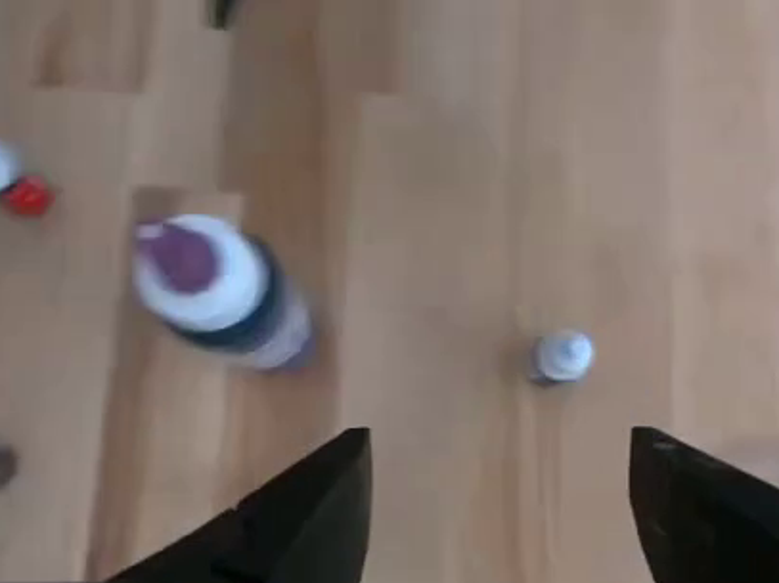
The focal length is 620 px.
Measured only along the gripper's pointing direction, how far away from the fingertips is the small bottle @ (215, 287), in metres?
0.048
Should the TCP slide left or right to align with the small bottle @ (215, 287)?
left
